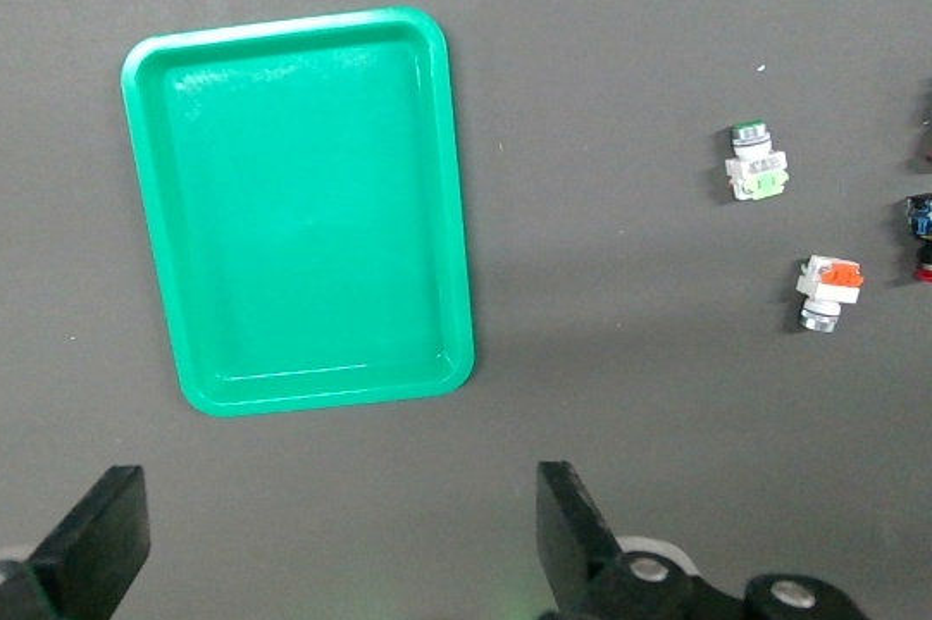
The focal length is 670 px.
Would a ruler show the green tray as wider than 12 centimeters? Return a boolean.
True
